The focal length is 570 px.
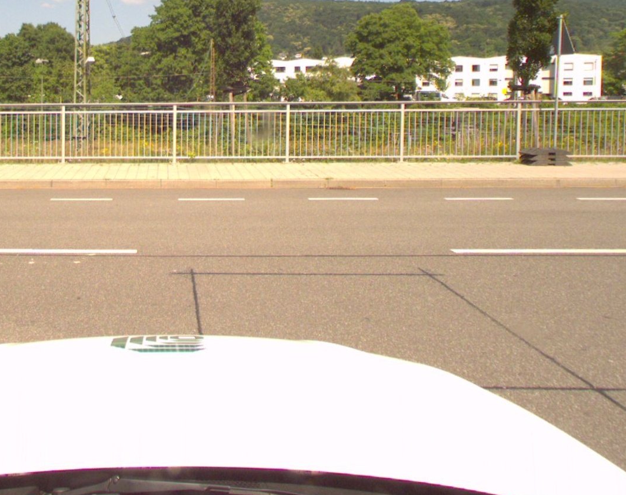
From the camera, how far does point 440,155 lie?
14052mm

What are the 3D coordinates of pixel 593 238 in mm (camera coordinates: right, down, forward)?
(2645, -176, 6819)

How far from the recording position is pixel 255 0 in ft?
42.8

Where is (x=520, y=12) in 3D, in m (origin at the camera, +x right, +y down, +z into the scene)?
(4.82, -5.59, 14.75)

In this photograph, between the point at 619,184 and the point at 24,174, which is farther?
the point at 619,184

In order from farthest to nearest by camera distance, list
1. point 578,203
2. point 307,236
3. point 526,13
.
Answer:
1. point 526,13
2. point 578,203
3. point 307,236

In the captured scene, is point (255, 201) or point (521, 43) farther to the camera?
point (521, 43)

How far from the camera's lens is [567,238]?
22.0 feet

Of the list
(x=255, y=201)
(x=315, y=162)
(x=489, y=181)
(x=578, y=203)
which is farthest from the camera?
(x=315, y=162)

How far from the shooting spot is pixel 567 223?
24.6 feet

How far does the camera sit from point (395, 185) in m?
10.5

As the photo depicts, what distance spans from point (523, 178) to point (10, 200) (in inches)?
348

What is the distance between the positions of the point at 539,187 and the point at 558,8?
19.8 feet

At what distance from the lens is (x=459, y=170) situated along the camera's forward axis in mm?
11620

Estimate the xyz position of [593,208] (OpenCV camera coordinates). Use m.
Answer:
(3.42, -0.60, 8.72)

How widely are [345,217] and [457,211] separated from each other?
5.09ft

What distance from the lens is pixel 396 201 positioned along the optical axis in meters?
8.62

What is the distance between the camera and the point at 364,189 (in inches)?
382

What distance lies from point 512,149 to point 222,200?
26.9 feet

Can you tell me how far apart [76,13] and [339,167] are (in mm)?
18674

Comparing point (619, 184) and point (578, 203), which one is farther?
point (619, 184)

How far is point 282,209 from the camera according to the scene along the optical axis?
303 inches

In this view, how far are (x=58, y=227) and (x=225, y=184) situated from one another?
4.23m
